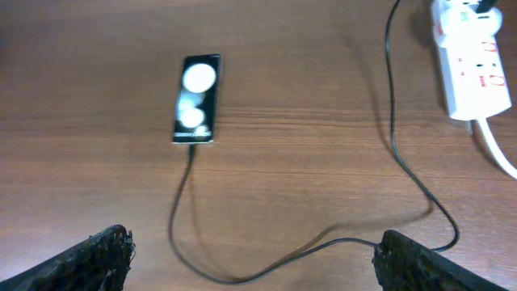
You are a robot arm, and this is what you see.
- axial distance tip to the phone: 36.5 cm
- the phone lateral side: left
